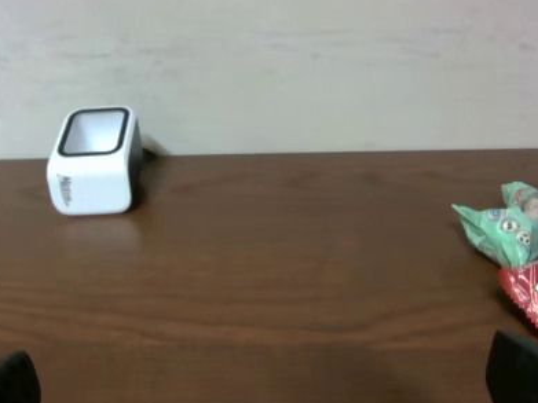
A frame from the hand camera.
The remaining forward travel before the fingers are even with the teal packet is 10.1 inches.
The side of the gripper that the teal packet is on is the right.
